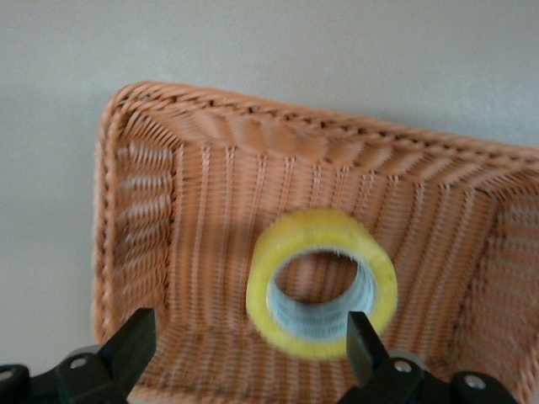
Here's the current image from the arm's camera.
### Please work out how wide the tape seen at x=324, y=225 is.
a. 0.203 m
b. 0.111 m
b

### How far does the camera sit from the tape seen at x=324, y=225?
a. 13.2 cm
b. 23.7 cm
b

